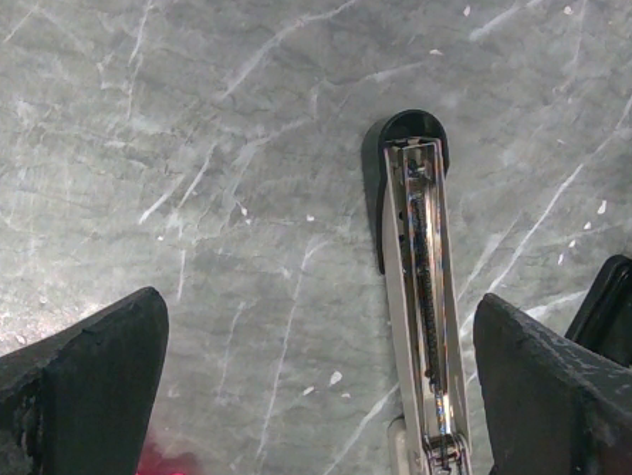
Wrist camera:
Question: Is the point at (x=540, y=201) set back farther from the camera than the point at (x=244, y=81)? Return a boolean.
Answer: true

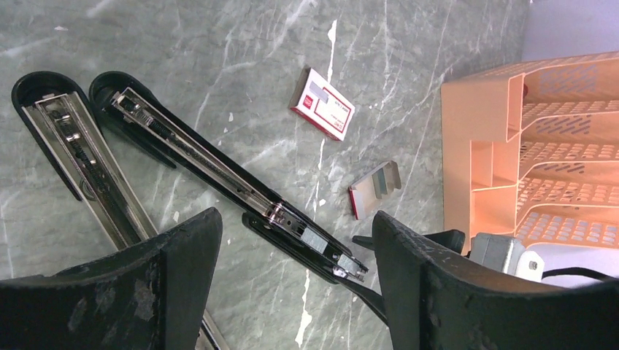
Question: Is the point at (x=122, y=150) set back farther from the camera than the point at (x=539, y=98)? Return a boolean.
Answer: false

